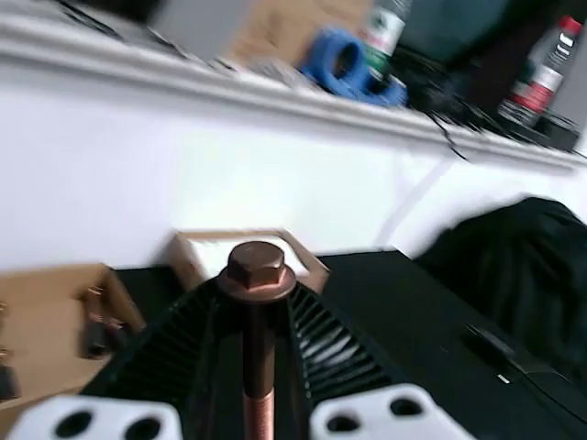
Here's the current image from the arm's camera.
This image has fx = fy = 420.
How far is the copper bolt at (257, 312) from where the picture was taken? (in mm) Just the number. 115
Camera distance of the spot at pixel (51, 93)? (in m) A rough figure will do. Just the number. 0.38
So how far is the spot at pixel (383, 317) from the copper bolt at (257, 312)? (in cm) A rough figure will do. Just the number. 50
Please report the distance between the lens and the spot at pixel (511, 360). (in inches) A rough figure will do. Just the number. 23
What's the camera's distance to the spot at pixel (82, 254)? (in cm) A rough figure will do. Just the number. 47
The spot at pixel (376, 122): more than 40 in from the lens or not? no
